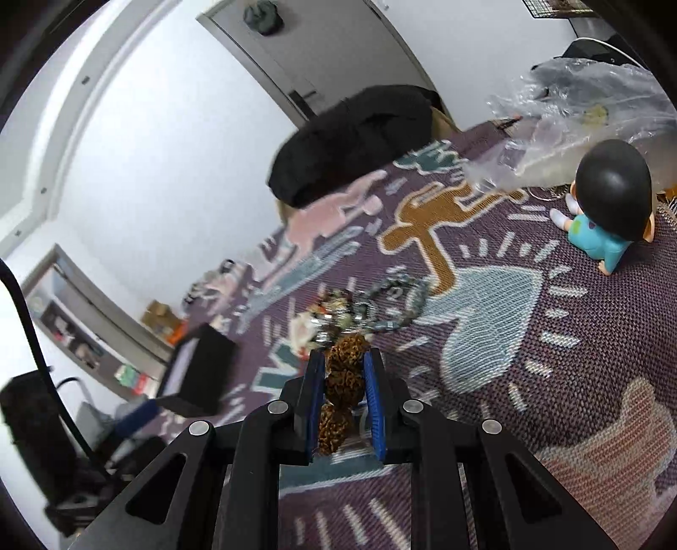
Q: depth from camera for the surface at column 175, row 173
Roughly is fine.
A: 143 cm
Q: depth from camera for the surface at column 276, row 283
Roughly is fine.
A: 40 cm
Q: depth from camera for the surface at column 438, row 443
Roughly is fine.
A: 6 cm
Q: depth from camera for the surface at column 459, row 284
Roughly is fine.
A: 19 cm
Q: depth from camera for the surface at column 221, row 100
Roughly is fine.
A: 117 cm
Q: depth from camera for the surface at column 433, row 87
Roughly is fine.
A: 119 cm
